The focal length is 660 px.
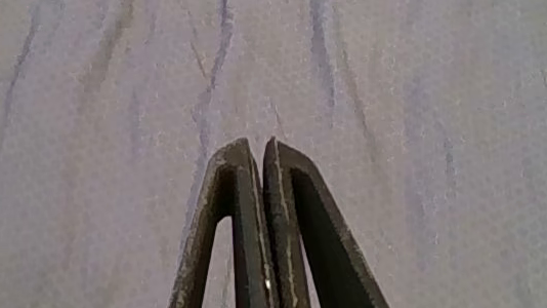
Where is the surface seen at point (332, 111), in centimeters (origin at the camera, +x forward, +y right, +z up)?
(37.7, 3.2, 2.4)

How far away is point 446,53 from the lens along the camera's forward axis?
15.75 inches

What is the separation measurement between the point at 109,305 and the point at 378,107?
18.3 cm

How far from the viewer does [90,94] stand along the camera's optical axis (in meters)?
0.377

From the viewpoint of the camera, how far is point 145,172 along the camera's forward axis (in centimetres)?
35.6

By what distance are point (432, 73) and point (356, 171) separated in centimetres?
8.0

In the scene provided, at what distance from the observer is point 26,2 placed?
0.408 m

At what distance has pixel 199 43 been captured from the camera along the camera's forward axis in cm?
39.5

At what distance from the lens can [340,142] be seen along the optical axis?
0.369m

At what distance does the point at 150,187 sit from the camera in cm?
35.2

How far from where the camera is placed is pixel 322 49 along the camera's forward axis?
39.7 cm

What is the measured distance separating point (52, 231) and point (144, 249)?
0.168 ft

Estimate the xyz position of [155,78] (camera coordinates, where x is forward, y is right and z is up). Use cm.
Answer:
(38.2, -7.0, 4.4)

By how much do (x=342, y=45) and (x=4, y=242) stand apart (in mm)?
223

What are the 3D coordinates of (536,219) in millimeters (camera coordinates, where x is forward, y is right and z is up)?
(352, 134, -34)

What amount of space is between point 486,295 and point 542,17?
0.182 meters

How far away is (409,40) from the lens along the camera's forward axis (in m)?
0.403

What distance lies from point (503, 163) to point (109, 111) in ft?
0.720
